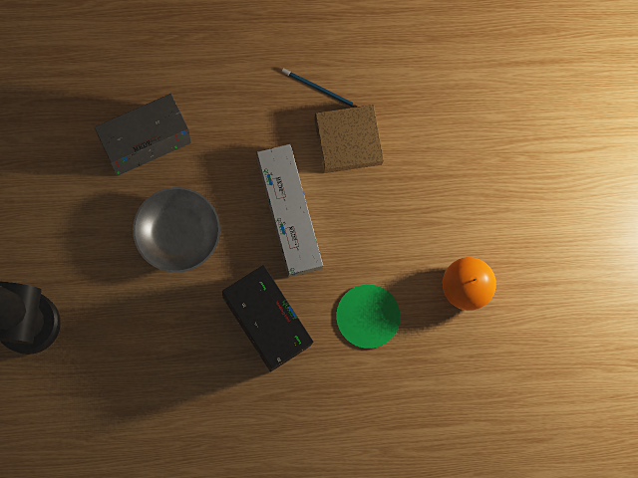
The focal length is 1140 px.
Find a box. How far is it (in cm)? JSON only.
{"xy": [349, 138], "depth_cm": 170.2}
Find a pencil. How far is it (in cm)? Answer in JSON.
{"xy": [318, 88], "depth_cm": 173.7}
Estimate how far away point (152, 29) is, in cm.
174.3
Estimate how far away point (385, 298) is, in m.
1.688
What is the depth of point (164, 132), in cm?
163.5
